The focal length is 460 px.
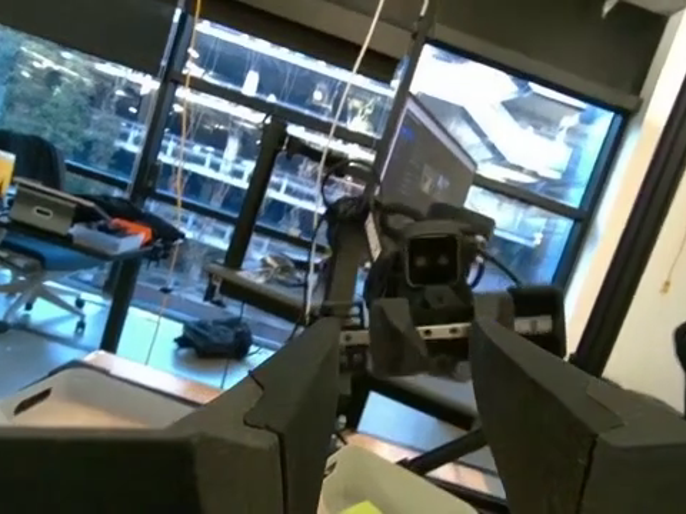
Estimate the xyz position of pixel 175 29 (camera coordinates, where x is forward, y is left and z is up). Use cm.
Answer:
(326.8, 117.0, 159.3)

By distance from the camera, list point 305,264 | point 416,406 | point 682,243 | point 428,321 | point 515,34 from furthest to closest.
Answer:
point 515,34
point 682,243
point 305,264
point 416,406
point 428,321

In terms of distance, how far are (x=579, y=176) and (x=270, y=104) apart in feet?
7.692

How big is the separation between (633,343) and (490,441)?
10.829 feet

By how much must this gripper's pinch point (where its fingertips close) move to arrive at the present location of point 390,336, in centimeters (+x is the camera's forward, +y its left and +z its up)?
(23.2, -2.1, -3.9)

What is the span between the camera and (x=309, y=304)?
3.598ft

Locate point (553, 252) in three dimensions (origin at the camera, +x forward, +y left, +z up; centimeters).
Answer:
(345.1, -160.9, 3.8)

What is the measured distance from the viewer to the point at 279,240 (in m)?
3.394

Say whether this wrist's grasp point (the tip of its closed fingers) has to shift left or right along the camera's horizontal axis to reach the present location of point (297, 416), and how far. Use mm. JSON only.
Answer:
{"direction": "left", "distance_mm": 21}

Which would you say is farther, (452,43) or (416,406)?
(452,43)

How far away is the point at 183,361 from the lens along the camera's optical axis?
9.028 feet

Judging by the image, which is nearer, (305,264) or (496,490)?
(496,490)

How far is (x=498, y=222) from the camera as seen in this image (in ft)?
11.356

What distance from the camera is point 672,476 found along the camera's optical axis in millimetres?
43

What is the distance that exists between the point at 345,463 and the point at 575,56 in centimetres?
346.6

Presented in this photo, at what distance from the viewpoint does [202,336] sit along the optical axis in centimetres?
298.4

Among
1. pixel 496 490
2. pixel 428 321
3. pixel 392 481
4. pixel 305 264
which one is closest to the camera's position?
pixel 428 321

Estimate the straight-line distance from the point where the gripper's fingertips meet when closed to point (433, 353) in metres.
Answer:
0.262

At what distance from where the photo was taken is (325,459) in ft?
0.292

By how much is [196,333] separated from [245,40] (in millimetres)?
2065

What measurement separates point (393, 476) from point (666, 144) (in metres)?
0.587

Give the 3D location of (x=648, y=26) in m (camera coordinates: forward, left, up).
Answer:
(3.129, -2.138, 1.617)

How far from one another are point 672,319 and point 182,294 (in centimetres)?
322.6

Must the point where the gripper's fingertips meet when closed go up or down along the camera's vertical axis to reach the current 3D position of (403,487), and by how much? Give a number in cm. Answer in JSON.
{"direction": "down", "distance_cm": 28.9}

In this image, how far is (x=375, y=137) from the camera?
3.365 metres

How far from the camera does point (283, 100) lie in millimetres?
3366
